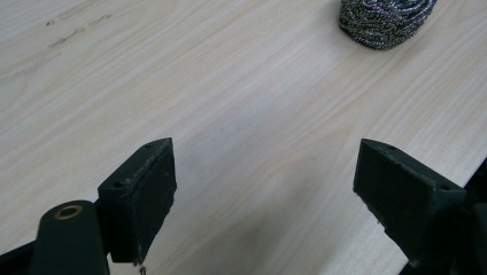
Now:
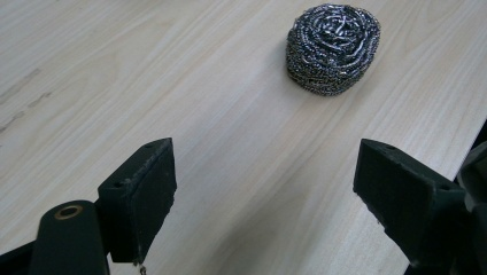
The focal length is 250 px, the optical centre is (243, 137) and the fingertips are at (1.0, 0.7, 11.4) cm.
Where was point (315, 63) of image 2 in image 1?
[374, 6]
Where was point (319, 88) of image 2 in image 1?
[371, 38]
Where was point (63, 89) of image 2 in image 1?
[123, 14]
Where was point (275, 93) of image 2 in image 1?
[324, 41]
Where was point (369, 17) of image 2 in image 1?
out of view
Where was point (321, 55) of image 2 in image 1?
out of view
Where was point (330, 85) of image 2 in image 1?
[384, 34]
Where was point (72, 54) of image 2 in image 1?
out of view
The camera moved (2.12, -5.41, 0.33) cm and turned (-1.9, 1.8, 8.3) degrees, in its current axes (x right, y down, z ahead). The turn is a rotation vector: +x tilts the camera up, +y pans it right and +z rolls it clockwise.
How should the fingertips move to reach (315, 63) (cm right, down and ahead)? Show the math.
Match in image 1: (374, 6)
Lens distortion: small
Without the rotation = (374, 6) rotated by (1.9, -1.8, -8.3) degrees = (346, -20)
Disparity in y = -20 - 63 = -83 px
Pixels from centre = -20 - 137 = -157 px
Depth = (focal length * move down - pixels from centre * move ahead) / disparity = (250 * (-5.41) - (-157) * 0.33) / (-83) = (-1352.5 - (-51.81)) / (-83) = -1300.69 / (-83) = 15.7 cm
Right of the camera = (x - centre x) * depth / focal length = (315 - 243) * 15.7 / 250 = 4.5 cm
Down from the camera = (y - centre y) * depth / focal length = (63 - 137) * 15.7 / 250 = -4.6 cm
Offset = (right, down, depth) - fingertips = (4.5, -4.6, 15.7) - (1.0, 0.7, 11.4) = (3.5, -5.3, 4.3) cm
Between the fingers? no
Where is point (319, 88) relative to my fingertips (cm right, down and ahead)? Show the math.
Match in image 1: (371, 38)
Lens distortion: small
Without the rotation = (371, 38) rotated by (1.9, -1.8, -8.3) degrees = (347, 13)
Disparity in y = 13 - 88 = -75 px
Pixels from centre = 13 - 137 = -124 px
Depth = (focal length * move down - pixels from centre * move ahead) / disparity = (250 * (-5.41) - (-124) * 0.33) / (-75) = (-1352.5 - (-40.92)) / (-75) = -1311.58 / (-75) = 17.5 cm
Right of the camera = (x - centre x) * depth / focal length = (319 - 243) * 17.5 / 250 = 5.3 cm
Down from the camera = (y - centre y) * depth / focal length = (88 - 137) * 17.5 / 250 = -3.4 cm
Offset = (right, down, depth) - fingertips = (5.3, -3.4, 17.5) - (1.0, 0.7, 11.4) = (4.3, -4.1, 6.1) cm
Between the fingers? no
